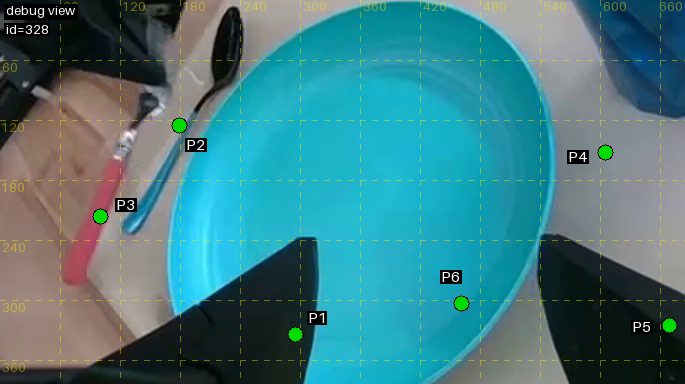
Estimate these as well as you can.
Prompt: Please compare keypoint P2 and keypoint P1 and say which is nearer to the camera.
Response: Keypoint P1.

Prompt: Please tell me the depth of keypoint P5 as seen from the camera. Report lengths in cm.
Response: Roughly 6.4 centimetres.

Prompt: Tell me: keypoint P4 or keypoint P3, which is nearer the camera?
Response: Keypoint P4.

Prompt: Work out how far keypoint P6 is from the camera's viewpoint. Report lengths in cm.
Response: Roughly 27.1 centimetres.

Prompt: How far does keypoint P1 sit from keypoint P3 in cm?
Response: Roughly 41.5 centimetres.

